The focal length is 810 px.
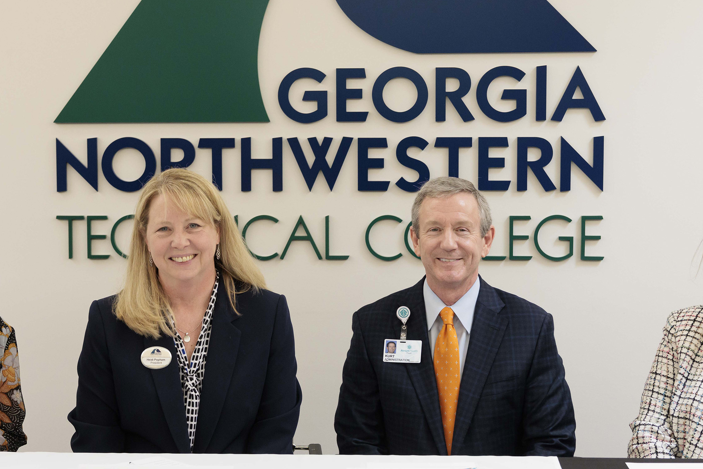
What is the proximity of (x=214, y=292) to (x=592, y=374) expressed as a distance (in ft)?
5.89

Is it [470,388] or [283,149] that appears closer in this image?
[470,388]

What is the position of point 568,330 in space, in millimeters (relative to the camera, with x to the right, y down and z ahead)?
(897, 400, 3405)

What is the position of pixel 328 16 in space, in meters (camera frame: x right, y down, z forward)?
(-0.10, -0.90, 3.34)

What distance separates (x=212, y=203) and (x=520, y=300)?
1.00 meters

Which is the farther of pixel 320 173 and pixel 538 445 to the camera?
pixel 320 173

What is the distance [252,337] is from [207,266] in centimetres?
24

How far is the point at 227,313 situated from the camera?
7.68 ft

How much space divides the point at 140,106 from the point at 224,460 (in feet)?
6.30

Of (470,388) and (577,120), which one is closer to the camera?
(470,388)

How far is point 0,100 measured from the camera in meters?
3.37

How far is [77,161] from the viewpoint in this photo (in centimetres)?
337

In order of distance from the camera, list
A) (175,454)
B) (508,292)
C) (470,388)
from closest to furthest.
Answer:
1. (175,454)
2. (470,388)
3. (508,292)

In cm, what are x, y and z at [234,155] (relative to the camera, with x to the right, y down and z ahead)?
(-49, -33, 338)

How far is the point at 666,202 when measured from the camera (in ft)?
11.0

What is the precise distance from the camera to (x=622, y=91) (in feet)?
10.9

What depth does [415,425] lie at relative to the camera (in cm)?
243

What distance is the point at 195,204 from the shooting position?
227 cm

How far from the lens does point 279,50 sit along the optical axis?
3.36 metres

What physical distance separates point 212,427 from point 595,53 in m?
2.16

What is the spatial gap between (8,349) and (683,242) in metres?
2.60

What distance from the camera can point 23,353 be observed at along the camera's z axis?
3438mm

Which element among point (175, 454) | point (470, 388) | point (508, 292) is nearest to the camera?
point (175, 454)
